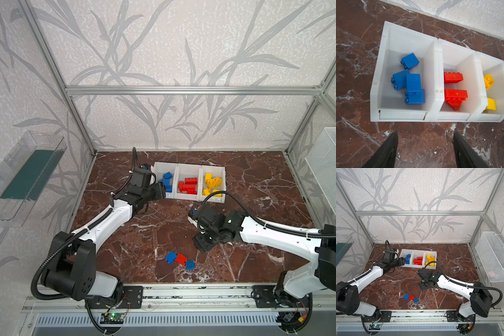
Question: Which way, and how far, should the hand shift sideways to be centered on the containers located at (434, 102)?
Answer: right: 20 mm

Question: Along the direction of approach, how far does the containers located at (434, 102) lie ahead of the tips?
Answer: 89 mm

